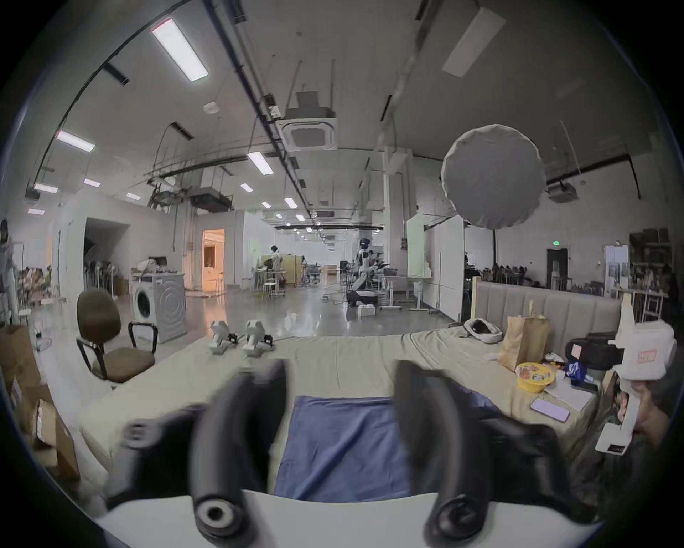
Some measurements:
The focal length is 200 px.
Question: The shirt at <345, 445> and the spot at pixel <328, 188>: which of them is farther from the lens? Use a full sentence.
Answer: Of the shirt at <345, 445> and the spot at pixel <328, 188>, the one with the larger depth is the spot at pixel <328, 188>.

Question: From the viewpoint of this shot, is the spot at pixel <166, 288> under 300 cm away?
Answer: yep

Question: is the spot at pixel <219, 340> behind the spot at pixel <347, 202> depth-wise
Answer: nope

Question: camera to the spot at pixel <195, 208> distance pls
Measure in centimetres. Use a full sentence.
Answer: From the look of it, the spot at pixel <195, 208> is 618 cm from the camera.

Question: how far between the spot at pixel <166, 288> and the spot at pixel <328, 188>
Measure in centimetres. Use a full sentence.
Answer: The actual distance between the spot at pixel <166, 288> and the spot at pixel <328, 188> is close to 742 cm.

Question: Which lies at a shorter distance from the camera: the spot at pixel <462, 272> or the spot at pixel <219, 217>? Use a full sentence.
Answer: Of the spot at pixel <462, 272> and the spot at pixel <219, 217>, the shallower in depth is the spot at pixel <462, 272>.

